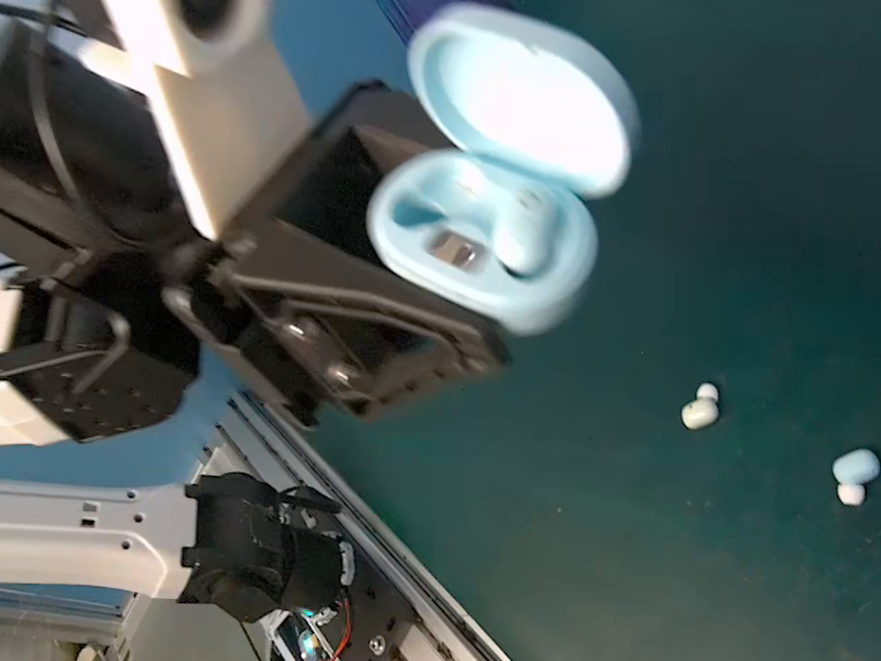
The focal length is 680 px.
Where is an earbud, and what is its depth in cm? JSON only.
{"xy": [524, 228], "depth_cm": 15.1}
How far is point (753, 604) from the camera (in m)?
0.375
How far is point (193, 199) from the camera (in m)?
0.179
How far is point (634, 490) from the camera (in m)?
0.445
